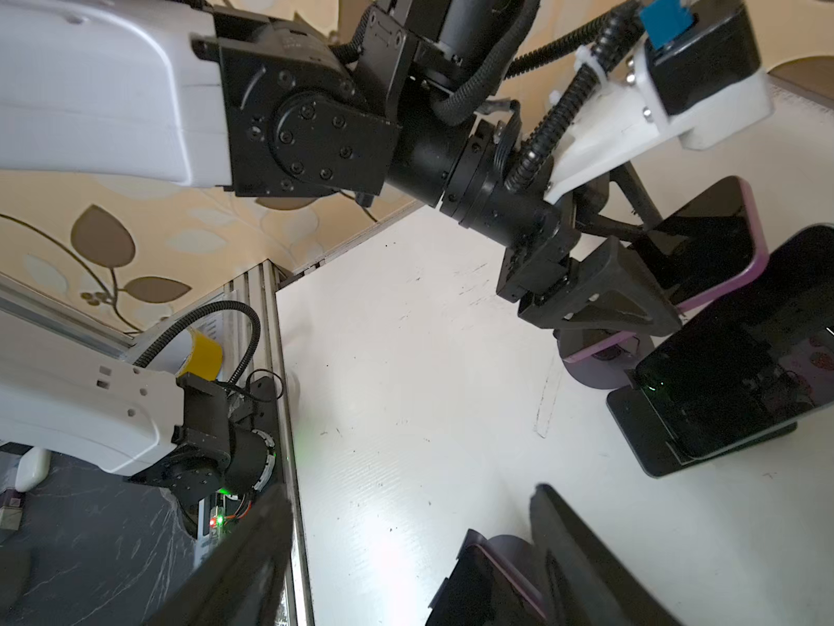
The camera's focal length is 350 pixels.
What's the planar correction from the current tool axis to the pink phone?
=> 171 mm to the right, 22 mm up
